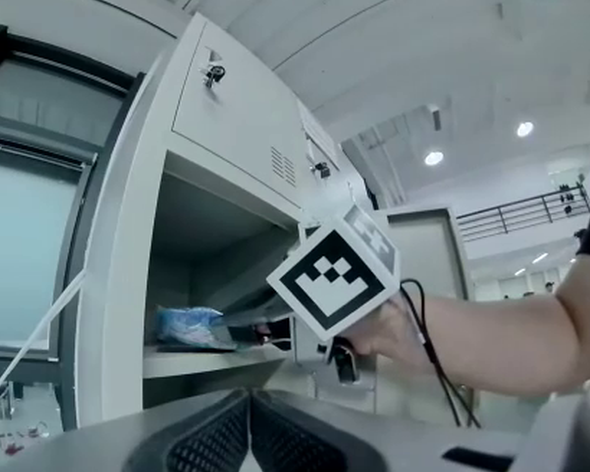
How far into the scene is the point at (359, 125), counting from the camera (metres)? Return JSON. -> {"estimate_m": 1.754}
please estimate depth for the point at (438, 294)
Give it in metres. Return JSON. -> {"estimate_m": 0.306}
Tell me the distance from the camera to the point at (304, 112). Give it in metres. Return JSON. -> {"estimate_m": 0.638}
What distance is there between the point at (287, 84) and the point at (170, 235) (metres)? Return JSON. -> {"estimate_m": 1.757}
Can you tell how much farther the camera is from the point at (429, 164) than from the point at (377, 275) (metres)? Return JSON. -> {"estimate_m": 5.432}
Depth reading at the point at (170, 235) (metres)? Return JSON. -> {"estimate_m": 0.412}
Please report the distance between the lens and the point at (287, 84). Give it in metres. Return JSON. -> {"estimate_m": 1.655}
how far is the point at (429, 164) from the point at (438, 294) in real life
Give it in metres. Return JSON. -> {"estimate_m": 6.555}
